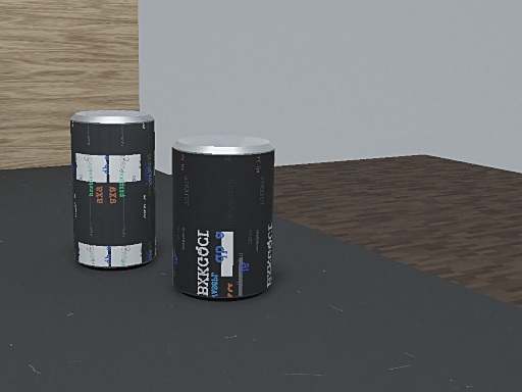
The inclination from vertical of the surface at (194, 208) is 0 degrees.
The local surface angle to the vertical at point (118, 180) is 0 degrees.
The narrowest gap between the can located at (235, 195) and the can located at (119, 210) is 4.1 cm.
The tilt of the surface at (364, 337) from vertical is 90 degrees.
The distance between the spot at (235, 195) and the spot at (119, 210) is 11.6 cm.
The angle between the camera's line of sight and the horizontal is 12 degrees.
